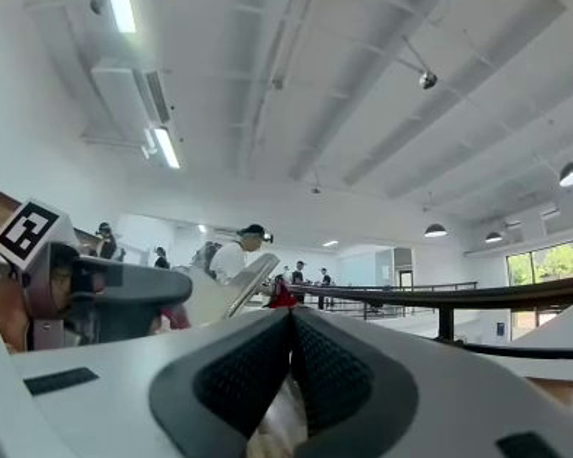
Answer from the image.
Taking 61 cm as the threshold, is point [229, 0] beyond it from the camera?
Yes.
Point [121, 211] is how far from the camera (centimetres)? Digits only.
445.7
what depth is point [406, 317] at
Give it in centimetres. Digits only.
585.0
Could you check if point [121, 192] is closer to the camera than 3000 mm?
No.
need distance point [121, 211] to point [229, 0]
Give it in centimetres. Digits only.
481.7
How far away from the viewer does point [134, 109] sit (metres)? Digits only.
2.241
